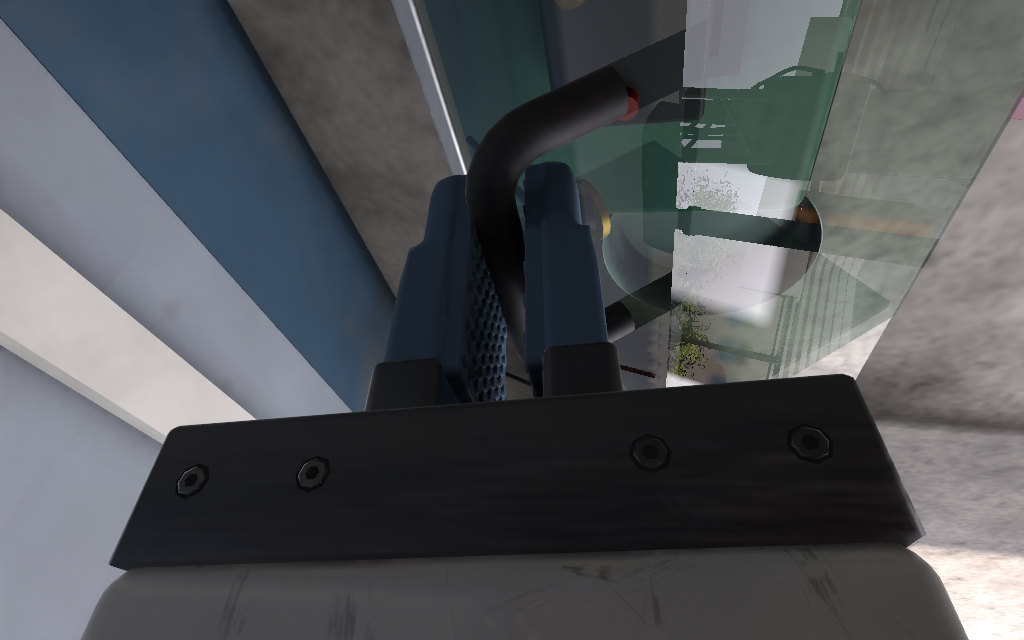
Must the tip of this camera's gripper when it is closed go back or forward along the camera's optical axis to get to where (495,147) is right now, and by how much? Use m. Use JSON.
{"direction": "back", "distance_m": 0.035}

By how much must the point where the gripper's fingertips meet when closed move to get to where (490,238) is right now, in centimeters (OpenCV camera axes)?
(-0.5, 0.5, -2.3)

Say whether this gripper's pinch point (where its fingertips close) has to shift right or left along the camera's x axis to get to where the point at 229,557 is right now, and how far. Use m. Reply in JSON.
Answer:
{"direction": "left", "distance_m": 0.035}

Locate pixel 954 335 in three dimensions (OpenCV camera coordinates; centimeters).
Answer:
(156.6, 5.5, 184.0)

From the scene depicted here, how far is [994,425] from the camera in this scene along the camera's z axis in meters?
2.21

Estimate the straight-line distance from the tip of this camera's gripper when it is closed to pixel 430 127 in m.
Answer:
0.49

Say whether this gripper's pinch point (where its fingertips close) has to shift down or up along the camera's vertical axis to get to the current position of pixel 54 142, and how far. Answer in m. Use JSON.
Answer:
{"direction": "up", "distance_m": 0.107}

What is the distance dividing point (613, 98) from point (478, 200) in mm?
31

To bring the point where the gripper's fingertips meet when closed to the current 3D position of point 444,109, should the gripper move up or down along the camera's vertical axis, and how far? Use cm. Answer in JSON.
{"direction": "up", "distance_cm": 7.4}

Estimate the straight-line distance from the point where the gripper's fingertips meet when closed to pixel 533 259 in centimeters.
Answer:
3.6

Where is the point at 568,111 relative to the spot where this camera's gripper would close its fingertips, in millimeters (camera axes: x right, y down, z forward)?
(9, -16, -35)

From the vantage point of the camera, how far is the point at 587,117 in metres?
0.10

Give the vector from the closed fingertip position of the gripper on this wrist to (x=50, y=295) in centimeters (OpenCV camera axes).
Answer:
(-31.7, 0.5, 22.7)

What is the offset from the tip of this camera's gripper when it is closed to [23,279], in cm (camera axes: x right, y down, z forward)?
(-32.1, -0.4, 21.2)

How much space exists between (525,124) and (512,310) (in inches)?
1.77

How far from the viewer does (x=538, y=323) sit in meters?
0.09

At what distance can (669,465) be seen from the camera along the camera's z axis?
6.1cm

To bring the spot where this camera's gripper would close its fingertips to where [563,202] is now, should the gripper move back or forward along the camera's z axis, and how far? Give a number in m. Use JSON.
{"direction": "back", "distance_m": 0.026}

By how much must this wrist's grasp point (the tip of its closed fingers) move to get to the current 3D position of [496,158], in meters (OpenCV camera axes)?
(-0.004, -0.007, -0.035)
